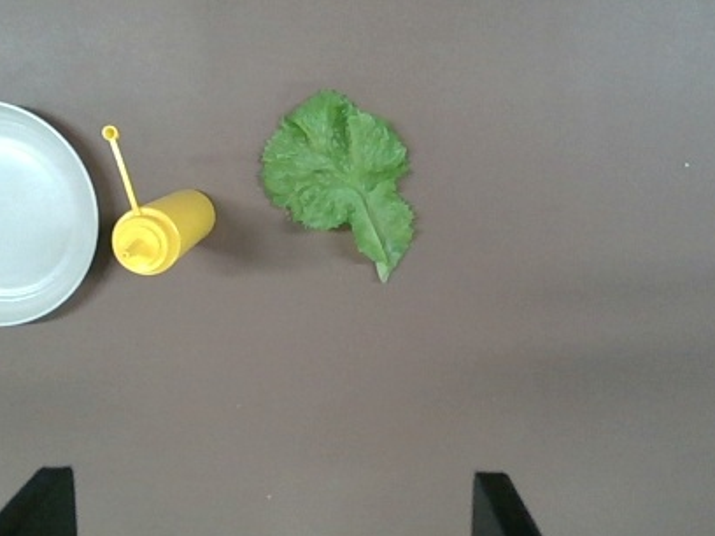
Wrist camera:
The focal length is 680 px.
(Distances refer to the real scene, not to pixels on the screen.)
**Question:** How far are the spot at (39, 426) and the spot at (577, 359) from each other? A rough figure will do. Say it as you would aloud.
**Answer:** twenty inches

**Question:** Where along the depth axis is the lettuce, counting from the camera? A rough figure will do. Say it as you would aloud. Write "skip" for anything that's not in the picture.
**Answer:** twenty-three inches

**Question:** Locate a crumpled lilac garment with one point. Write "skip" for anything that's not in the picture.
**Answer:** skip

